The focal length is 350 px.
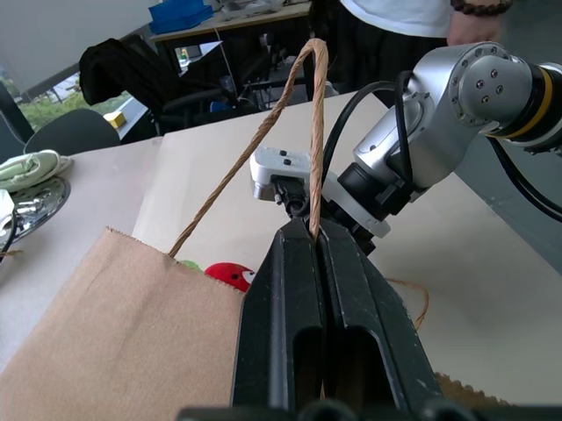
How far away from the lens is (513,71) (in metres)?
0.218

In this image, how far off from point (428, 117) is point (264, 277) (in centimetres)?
18.8

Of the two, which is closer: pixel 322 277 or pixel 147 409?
pixel 322 277

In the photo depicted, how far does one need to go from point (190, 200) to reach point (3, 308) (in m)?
0.234

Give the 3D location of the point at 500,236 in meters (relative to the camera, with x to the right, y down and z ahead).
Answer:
(0.198, 0.021, 0.308)

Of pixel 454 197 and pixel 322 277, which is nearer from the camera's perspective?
pixel 322 277

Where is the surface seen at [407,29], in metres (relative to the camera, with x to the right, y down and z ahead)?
(0.290, -0.420, 0.782)

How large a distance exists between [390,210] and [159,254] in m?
0.165

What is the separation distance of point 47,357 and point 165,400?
42 mm

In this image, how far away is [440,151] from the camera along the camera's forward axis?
0.731 feet

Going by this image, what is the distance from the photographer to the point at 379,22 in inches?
31.83

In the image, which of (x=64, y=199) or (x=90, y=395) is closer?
(x=90, y=395)

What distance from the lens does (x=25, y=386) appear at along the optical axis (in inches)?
4.09

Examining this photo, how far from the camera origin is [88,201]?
0.515 metres

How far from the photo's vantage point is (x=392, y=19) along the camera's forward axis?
78.8cm

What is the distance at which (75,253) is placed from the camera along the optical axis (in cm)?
41.6

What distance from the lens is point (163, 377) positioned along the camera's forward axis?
100mm

